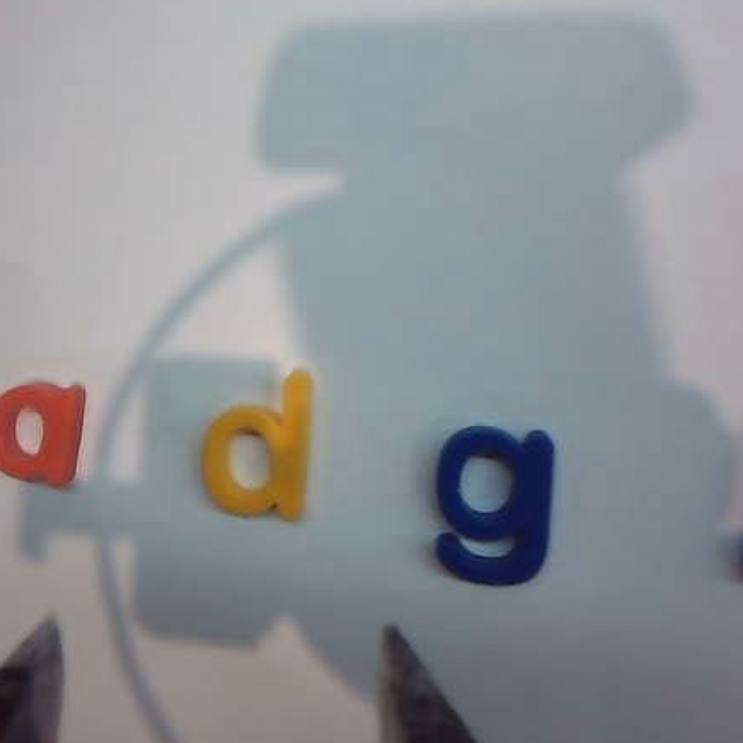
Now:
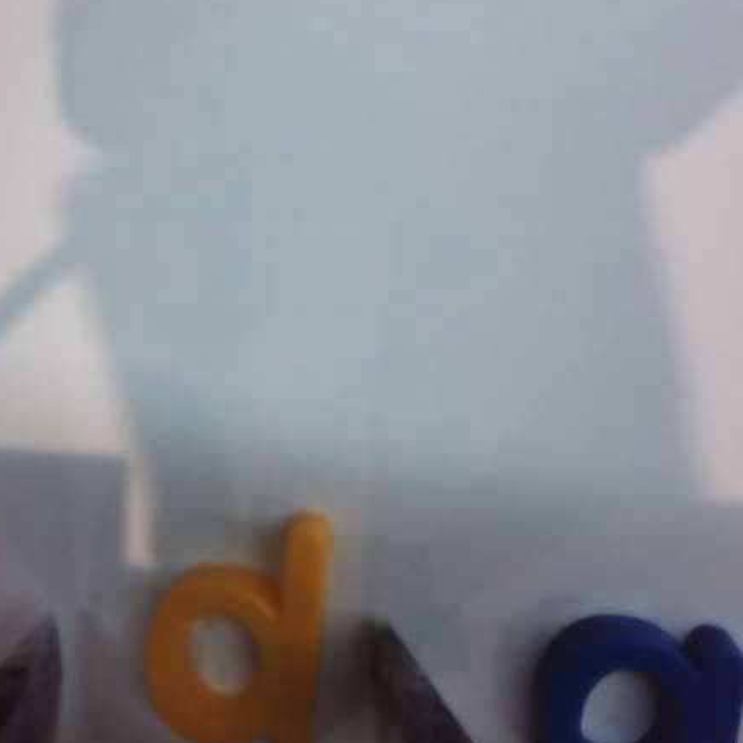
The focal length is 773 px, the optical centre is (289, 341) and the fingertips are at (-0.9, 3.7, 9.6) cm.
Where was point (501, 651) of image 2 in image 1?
[414, 452]
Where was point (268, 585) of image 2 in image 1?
[276, 414]
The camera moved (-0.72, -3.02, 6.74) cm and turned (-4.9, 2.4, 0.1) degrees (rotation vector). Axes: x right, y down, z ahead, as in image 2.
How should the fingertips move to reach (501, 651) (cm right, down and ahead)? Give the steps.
Match in image 1: (414, 452)
Lens distortion: small
With the camera's turn undone = (414, 452) rotated by (4.9, -2.4, -0.1) degrees = (380, 385)
Shift in y = 385 - 651 = -266 px
Pixels from centre = 385 - 341 = 44 px
Depth = (focal length · move down - pixels from centre · move ahead) / shift = (773 · (-3.02) - 44 · 6.74) / (-266) = (-2334.46 - 296.56) / (-266) = -2631.02 / (-266) = 9.9 cm
Right of the camera = (x - centre x) · depth / focal length = (501 - 289) · 9.9 / 773 = 2.7 cm
Down from the camera = (y - centre y) · depth / focal length = (651 - 341) · 9.9 / 773 = 4.0 cm
Offset = (right, down, depth) - fingertips = (2.7, 4.0, 9.9) - (-0.9, 3.7, 9.6) = (3.6, 0.3, 0.3) cm
Between the fingers? maybe
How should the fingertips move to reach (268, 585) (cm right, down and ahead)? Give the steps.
Match in image 1: (276, 414)
Lens distortion: small
With the camera's turn undone = (276, 414) rotated by (4.9, -2.4, -0.1) degrees = (244, 348)
Shift in y = 348 - 585 = -237 px
Pixels from centre = 348 - 341 = 7 px
Depth = (focal length · move down - pixels from centre · move ahead) / shift = (773 · (-3.02) - 7 · 6.74) / (-237) = (-2334.46 - 47.18) / (-237) = -2381.64 / (-237) = 10.0 cm
Right of the camera = (x - centre x) · depth / focal length = (268 - 289) · 10.0 / 773 = -0.3 cm
Down from the camera = (y - centre y) · depth / focal length = (585 - 341) · 10.0 / 773 = 3.2 cm
Offset = (right, down, depth) - fingertips = (-0.3, 3.2, 10.0) - (-0.9, 3.7, 9.6) = (0.6, -0.5, 0.4) cm
Between the fingers? maybe
